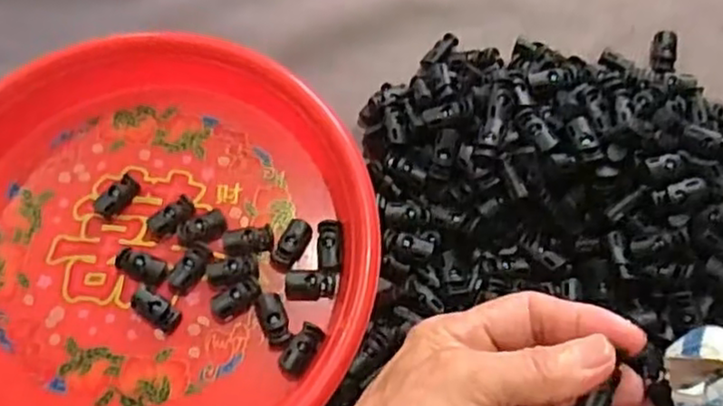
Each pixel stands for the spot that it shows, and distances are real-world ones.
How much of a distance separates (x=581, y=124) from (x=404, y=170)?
9.7 cm

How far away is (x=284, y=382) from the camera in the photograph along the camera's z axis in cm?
35.4

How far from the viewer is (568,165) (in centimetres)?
35.6

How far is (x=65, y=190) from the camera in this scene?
39.8cm

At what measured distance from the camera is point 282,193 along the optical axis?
39.6 centimetres

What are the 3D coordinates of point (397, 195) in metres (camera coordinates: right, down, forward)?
(0.020, -0.004, 0.385)

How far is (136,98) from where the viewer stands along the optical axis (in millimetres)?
410

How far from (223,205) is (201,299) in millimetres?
55

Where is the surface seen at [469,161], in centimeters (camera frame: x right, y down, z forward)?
(5.7, -2.2, 36.2)

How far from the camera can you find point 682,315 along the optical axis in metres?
0.341

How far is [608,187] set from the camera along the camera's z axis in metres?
0.353

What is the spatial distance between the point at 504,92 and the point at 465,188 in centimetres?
5.8

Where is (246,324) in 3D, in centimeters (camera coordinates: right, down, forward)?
(-6.1, 6.5, 36.5)

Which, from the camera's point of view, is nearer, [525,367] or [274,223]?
[525,367]

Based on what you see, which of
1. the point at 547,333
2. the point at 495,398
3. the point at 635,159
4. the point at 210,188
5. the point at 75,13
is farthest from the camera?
the point at 75,13

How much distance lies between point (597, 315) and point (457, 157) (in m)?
0.137

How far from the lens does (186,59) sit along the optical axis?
0.402 m

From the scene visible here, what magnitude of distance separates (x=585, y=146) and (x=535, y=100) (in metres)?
0.042

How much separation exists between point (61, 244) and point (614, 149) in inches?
12.05

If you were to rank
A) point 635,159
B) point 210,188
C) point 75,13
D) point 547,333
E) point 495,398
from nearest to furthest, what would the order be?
point 495,398, point 547,333, point 635,159, point 210,188, point 75,13

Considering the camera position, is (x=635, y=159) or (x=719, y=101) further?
(x=719, y=101)

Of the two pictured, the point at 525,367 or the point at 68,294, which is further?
the point at 68,294

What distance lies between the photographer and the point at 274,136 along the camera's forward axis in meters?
0.406
